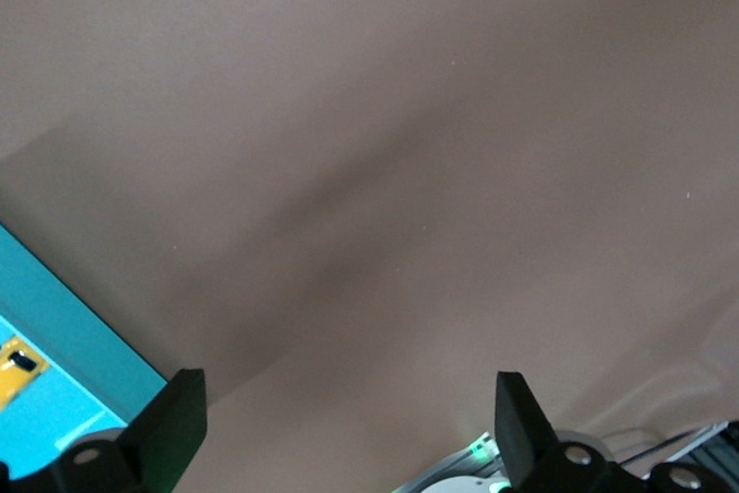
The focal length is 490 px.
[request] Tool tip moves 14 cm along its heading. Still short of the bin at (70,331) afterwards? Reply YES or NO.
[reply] YES
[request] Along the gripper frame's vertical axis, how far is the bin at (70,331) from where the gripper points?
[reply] down by 9.0 cm
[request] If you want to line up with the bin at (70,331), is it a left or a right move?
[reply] left
